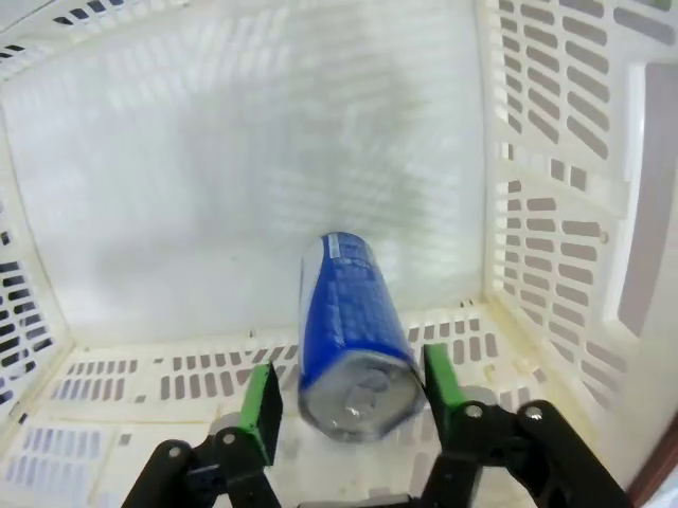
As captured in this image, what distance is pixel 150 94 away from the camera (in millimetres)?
203

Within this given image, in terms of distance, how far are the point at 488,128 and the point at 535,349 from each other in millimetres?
146

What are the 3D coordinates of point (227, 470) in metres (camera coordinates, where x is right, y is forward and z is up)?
(-0.028, 0.088, -0.055)

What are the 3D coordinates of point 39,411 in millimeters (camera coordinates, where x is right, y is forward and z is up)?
(-212, 205, -108)

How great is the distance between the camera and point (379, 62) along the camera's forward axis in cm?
21.1

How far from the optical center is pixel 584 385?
0.551ft

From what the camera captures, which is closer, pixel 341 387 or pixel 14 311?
pixel 341 387

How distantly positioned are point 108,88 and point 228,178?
4.00 inches

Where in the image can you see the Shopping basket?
(551, 211)

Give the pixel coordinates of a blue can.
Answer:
(350, 318)

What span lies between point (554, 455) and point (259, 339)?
0.218 meters

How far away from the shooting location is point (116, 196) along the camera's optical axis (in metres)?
0.226

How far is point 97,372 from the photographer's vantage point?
0.243m

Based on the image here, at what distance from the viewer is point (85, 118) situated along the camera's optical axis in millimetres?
202

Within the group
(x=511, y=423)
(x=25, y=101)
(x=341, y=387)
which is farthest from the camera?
(x=25, y=101)

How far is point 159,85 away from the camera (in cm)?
20.2

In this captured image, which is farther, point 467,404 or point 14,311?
point 14,311

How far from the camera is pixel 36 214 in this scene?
0.727ft

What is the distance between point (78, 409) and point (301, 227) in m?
0.202
